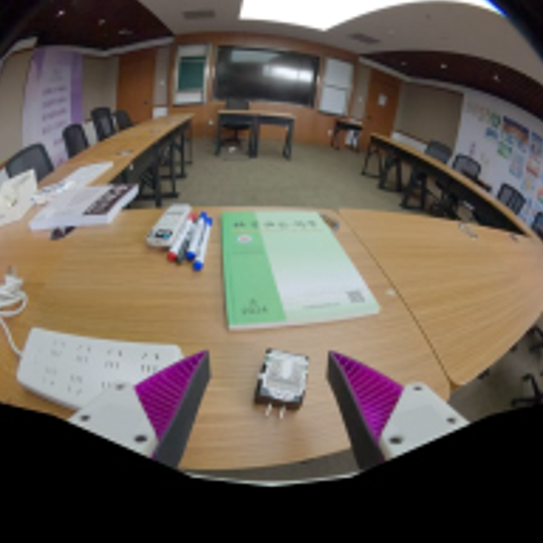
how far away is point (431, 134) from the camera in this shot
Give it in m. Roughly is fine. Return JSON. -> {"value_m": 4.29}
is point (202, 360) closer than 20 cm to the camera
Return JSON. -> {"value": true}
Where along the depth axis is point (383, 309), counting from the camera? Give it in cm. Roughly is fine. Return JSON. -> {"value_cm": 34}
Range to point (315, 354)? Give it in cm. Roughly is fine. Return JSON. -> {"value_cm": 27}
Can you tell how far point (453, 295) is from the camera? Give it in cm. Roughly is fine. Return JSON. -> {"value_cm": 38}
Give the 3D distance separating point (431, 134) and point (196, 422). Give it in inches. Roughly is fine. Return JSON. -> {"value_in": 260}
